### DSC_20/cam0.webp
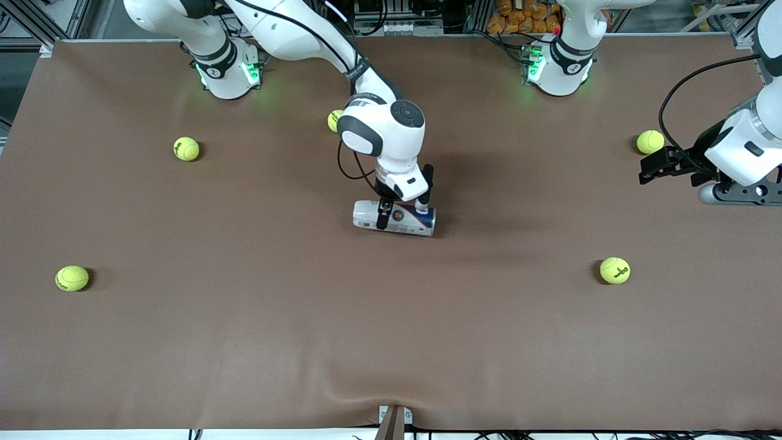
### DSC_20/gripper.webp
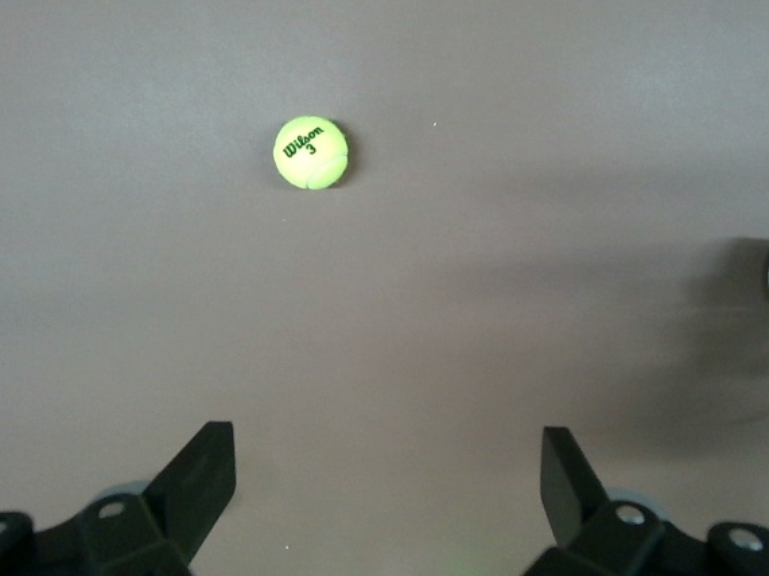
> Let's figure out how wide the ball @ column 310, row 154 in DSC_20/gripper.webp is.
Approximately 7.0 cm.
